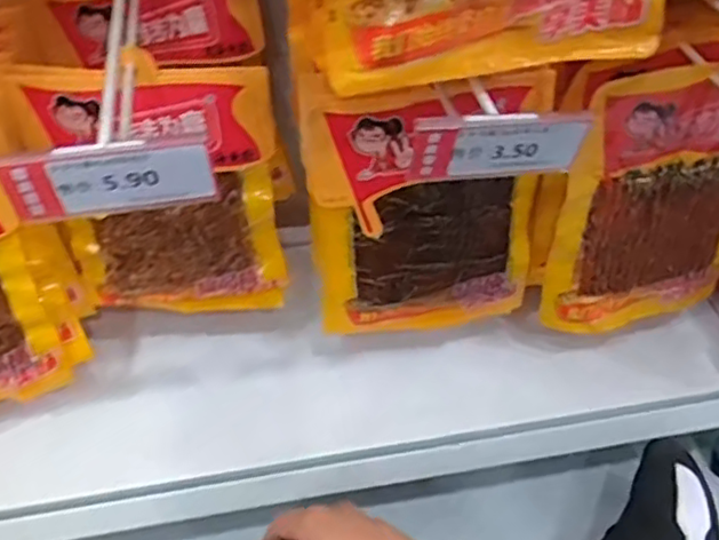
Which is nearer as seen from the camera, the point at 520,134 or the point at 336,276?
the point at 520,134

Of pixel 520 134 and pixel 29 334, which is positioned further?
pixel 29 334

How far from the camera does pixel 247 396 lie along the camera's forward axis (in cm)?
65.5

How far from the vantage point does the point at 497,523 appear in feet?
2.386

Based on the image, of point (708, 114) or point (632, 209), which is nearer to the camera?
point (708, 114)

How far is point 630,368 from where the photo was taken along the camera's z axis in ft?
2.289

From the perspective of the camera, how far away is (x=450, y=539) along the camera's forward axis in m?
0.726

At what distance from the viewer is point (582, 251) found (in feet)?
1.952

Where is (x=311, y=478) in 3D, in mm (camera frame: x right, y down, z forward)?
(-40, 175, 622)

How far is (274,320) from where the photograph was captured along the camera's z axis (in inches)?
28.86

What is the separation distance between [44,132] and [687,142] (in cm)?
46.4

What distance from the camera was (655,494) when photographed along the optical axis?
2.003 feet

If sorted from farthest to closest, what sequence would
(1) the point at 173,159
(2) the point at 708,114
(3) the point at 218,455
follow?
(3) the point at 218,455, (2) the point at 708,114, (1) the point at 173,159

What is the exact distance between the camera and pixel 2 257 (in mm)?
532

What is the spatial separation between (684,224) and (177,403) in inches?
17.84

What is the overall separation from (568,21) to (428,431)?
407 mm

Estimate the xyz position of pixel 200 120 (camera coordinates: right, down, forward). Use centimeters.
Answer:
(-11.1, -10.5, 52.4)

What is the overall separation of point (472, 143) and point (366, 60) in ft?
0.234

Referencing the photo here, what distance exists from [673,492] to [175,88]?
1.655ft

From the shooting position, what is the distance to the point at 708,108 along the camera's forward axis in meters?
0.502

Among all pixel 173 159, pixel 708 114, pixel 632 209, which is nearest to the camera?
pixel 173 159

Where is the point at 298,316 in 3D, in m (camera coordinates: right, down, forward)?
(-0.059, 0.046, 0.731)

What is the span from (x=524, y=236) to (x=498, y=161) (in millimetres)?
208
